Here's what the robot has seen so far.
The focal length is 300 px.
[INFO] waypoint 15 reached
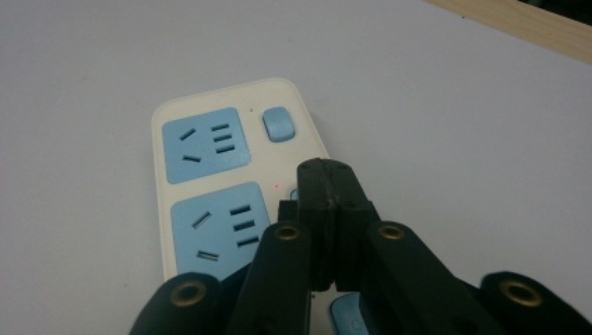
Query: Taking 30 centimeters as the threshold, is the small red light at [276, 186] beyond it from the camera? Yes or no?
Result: no
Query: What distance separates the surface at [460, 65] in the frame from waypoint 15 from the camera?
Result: 20.1 centimeters
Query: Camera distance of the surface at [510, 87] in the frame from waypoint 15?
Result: 19.0 centimeters
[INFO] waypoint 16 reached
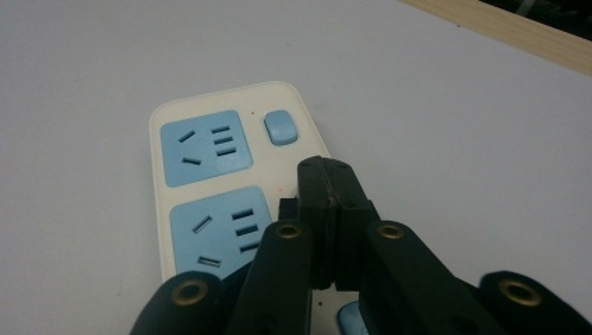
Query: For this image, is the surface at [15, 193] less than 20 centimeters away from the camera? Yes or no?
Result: yes
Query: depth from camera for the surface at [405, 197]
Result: 14.8 centimeters
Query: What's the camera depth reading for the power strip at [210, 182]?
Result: 11.6 centimeters
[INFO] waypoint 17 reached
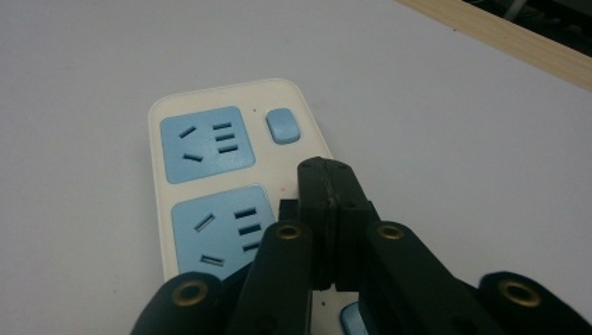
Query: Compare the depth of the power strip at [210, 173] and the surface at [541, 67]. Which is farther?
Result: the surface at [541, 67]
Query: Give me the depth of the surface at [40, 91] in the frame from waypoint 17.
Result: 17.2 centimeters
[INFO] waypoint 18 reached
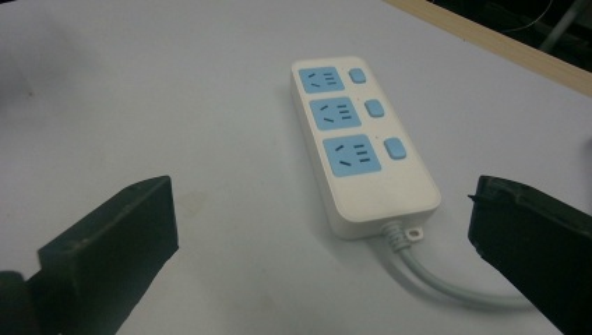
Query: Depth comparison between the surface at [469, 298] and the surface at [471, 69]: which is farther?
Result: the surface at [471, 69]
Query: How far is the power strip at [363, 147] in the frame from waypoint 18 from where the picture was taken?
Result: 21.6 centimeters
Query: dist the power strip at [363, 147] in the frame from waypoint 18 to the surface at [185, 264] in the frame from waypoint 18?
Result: 14.3 centimeters
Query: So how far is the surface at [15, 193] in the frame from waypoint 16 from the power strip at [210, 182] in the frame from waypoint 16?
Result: 10.6 centimeters
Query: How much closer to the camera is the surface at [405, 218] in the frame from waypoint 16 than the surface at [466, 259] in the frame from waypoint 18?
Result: 5.7 centimeters
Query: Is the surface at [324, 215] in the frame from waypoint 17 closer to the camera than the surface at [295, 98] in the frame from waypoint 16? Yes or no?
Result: yes
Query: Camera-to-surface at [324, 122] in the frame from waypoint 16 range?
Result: 17.6 centimeters
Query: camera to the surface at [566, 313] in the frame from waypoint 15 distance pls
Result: 5.2 centimeters
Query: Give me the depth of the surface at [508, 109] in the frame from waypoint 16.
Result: 18.5 centimeters
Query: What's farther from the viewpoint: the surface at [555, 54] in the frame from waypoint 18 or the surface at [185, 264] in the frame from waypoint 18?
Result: the surface at [555, 54] in the frame from waypoint 18
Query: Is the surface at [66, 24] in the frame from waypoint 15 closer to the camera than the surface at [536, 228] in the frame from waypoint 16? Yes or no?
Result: no
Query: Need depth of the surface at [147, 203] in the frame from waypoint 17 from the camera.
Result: 13.9 centimeters
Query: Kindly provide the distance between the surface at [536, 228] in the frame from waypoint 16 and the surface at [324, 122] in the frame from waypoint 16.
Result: 11.6 centimeters
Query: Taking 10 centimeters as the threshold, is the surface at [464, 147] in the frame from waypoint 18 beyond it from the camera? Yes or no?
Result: yes
